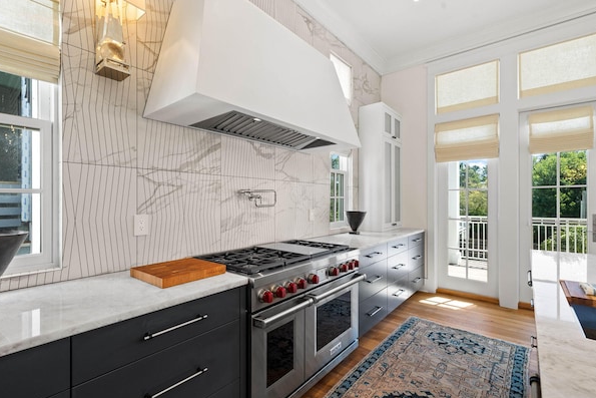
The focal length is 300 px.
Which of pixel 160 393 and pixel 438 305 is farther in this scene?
pixel 438 305

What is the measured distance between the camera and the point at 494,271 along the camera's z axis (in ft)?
12.1

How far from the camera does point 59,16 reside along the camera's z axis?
4.57 feet

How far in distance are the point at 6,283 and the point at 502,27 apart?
4783 millimetres

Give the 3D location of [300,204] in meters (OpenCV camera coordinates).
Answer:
(0.02, 0.05, 2.90)

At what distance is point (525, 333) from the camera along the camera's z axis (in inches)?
112

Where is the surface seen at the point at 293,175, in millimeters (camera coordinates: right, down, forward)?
(-40, -217, 2825)

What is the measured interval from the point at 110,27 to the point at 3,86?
1.79 feet

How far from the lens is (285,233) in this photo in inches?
108

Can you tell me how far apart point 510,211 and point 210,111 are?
3.50m

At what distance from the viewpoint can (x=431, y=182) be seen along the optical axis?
3991 millimetres

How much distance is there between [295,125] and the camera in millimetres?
1961

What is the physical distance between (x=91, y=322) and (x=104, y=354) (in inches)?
5.4

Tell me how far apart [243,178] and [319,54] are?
1131 mm

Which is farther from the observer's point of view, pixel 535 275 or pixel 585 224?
pixel 585 224

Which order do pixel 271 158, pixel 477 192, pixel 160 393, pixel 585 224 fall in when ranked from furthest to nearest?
pixel 477 192 → pixel 585 224 → pixel 271 158 → pixel 160 393

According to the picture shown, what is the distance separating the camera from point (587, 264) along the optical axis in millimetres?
1921

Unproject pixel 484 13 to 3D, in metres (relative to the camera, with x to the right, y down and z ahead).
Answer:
(1.99, -1.99, 3.28)

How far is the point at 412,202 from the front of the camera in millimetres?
4159

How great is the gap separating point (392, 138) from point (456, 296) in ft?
7.08

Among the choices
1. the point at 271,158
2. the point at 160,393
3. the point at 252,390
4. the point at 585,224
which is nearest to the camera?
the point at 160,393

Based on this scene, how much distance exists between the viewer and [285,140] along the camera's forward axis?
2.43 m

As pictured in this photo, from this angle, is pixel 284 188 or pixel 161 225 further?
pixel 284 188
